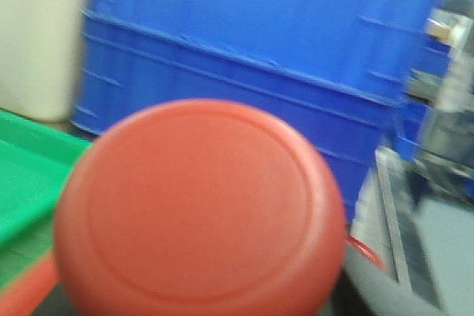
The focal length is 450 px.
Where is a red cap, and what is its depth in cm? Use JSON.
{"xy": [200, 239], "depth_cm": 7.0}
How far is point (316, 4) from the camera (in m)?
0.51
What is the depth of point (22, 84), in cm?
62.2
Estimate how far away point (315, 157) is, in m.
0.08
